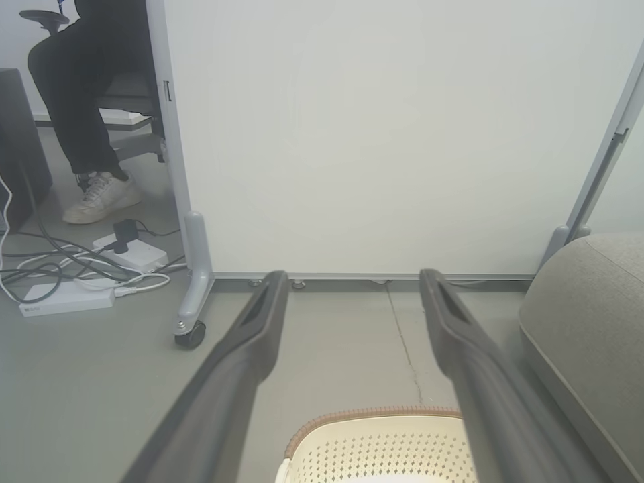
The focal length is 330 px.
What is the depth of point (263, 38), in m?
0.54
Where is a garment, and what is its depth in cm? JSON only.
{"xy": [98, 49], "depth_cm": 88.2}
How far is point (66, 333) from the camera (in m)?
0.65
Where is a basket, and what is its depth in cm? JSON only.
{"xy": [400, 443], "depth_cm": 43.3}
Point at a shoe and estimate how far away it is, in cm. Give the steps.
Pixel: (110, 195)
Endpoints: (65, 211), (133, 180)
Size in pixels = sqrt((133 - 65)**2 + (211 - 180)**2) = 75 px
True size ~ 23.9 cm
Distance = focal length * true size / size in pixels = 330 * 23.9 / 75 = 105.2 cm
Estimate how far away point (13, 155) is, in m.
0.93
